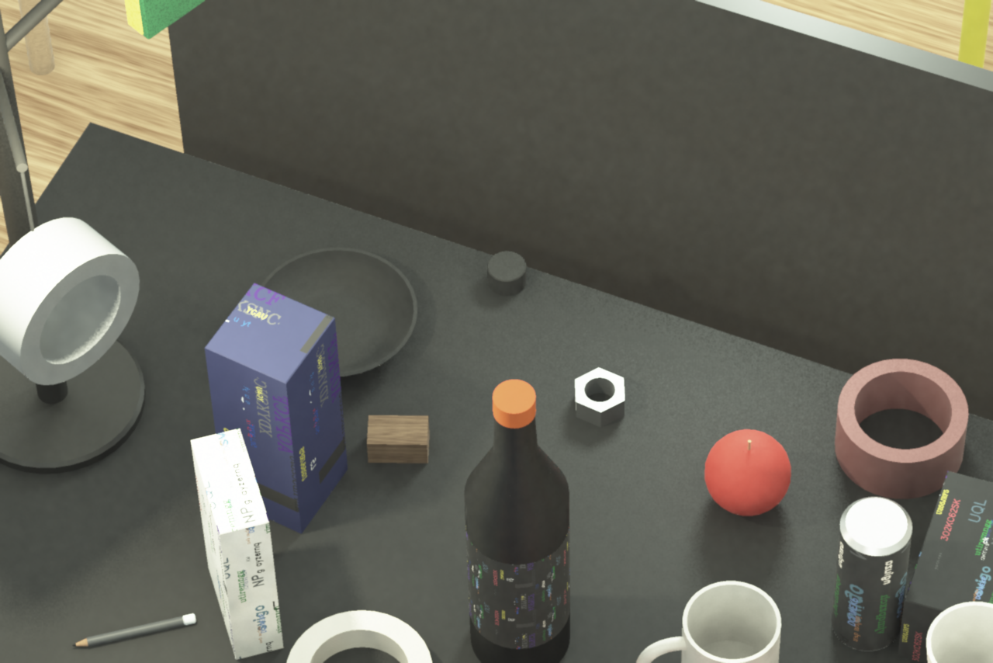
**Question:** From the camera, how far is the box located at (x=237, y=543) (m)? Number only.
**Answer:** 2.77

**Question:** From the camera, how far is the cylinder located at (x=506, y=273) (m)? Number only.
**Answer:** 3.08

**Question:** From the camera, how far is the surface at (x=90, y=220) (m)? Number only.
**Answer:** 3.15

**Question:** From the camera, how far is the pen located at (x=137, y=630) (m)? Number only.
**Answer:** 2.89

